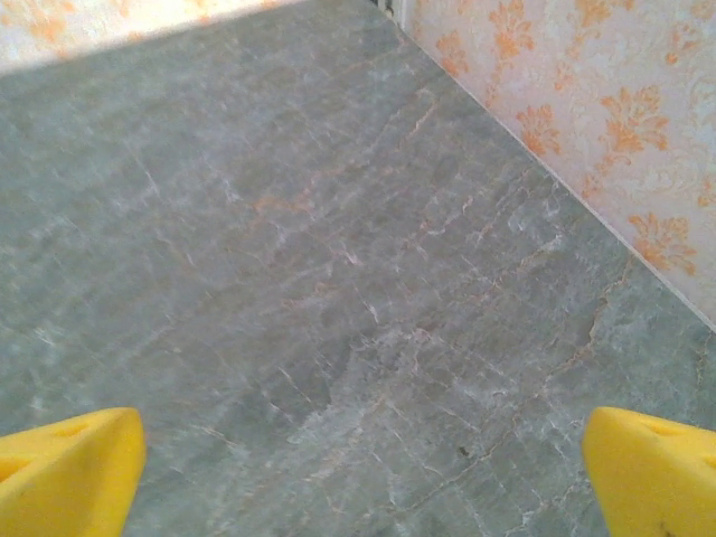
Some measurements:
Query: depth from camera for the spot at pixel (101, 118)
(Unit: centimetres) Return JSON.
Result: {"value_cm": 36.7}
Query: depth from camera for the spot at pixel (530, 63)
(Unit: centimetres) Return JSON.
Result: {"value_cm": 37.1}
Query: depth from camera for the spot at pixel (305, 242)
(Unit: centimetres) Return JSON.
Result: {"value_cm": 29.3}
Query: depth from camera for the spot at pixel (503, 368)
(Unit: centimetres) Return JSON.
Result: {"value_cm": 24.4}
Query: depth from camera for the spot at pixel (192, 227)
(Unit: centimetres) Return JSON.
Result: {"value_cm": 30.0}
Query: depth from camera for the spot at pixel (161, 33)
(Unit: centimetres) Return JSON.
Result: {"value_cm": 44.2}
